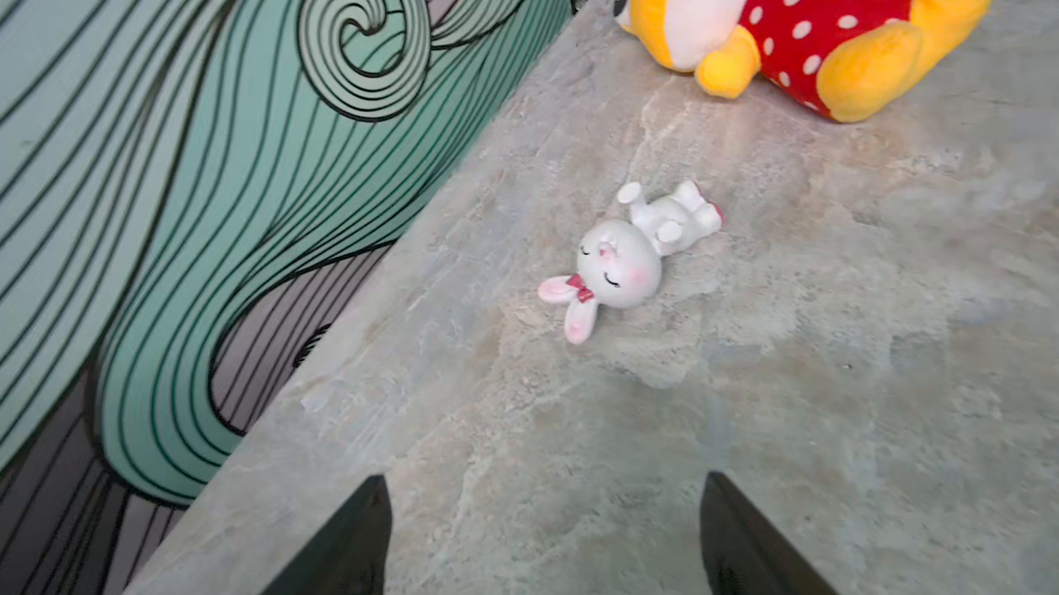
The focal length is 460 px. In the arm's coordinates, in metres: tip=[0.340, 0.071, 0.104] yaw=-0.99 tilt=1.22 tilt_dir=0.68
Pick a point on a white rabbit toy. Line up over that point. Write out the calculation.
White rabbit toy: at (619, 256)
Spot straight below the gripper: (613, 571)
Offset right in the picture ~ 0.019 m
Offset up in the picture ~ 0.104 m
Picture right, in the arm's axes = (cos(yaw), sin(yaw)) = (cos(-0.99), sin(-0.99)) = (0.549, -0.836)
Picture up, in the arm's axes = (-sin(yaw), cos(yaw)) = (0.836, 0.549)
Move = offset right * picture right + offset up * picture up = 0.019 * (0.549, -0.836) + 0.104 * (0.836, 0.549) = (0.097, 0.041) m
Goal = tip + move = (0.340, 0.071) + (0.097, 0.041) = (0.437, 0.112) m
Length of the move = sqrt(0.097**2 + 0.041**2) = 0.105 m
Lined up before the move (within 0.02 m)? 0.105 >= 0.02, so no
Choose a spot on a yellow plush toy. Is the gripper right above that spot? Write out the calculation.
Yellow plush toy: at (844, 23)
Spot straight below the gripper: (613, 571)
Offset right in the picture ~ 0.148 m
Offset up in the picture ~ 0.198 m
Picture right, in the arm's axes = (cos(yaw), sin(yaw)) = (cos(-0.99), sin(-0.99)) = (0.549, -0.836)
Picture up, in the arm's axes = (-sin(yaw), cos(yaw)) = (0.836, 0.549)
Move = offset right * picture right + offset up * picture up = 0.148 * (0.549, -0.836) + 0.198 * (0.836, 0.549) = (0.247, -0.015) m
Goal = tip + move = (0.340, 0.071) + (0.247, -0.015) = (0.587, 0.056) m
Length of the move = sqrt(0.247**2 + (-0.015)**2) = 0.247 m
Lined up (within 0.02 m)? 0.247 >= 0.02, so no
